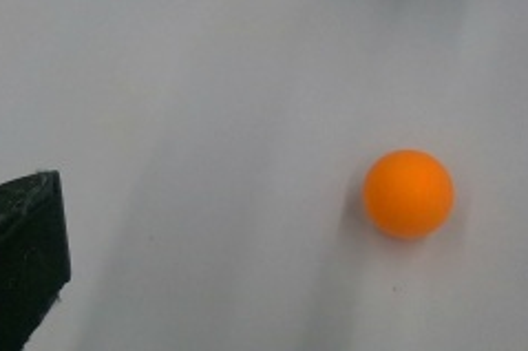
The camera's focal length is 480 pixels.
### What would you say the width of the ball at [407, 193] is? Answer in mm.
40 mm

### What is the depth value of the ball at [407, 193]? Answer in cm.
20.6 cm

